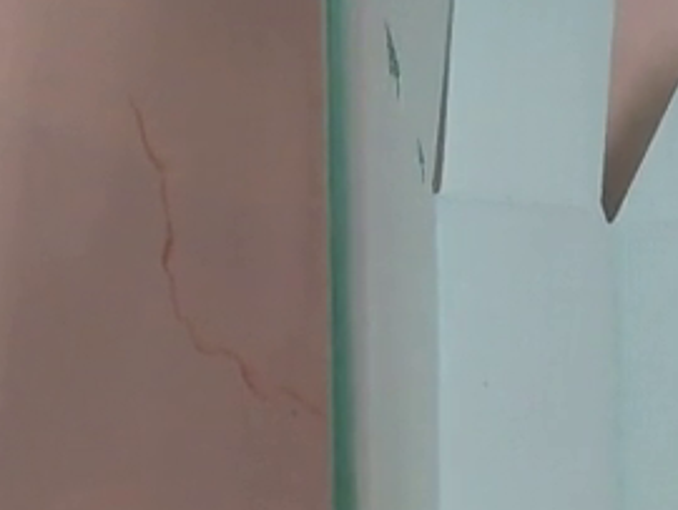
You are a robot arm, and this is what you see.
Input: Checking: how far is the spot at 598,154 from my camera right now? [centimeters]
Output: Approximately 21.4 cm.
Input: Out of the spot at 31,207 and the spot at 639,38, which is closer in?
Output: The spot at 639,38, it seems.
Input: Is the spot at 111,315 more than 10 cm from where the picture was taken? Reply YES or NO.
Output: YES
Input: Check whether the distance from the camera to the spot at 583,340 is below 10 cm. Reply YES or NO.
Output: NO
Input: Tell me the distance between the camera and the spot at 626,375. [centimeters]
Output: About 21.0 cm from the camera.
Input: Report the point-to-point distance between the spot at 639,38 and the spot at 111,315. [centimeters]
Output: About 14.8 cm.
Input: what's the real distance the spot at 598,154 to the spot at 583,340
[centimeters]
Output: Estimated: 4.0 cm.
